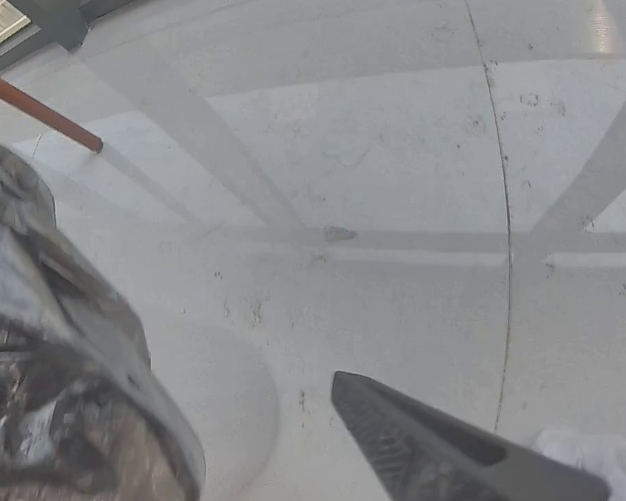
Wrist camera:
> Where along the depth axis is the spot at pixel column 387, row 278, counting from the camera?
The depth is 34.6 cm.
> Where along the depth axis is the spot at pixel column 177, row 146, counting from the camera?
The depth is 44.9 cm.
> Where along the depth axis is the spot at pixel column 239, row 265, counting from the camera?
The depth is 38.2 cm.
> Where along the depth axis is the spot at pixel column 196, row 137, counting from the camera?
The depth is 44.4 cm.
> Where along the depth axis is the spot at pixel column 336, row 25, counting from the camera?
The depth is 43.1 cm.
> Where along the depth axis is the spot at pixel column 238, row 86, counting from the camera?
The depth is 44.9 cm.
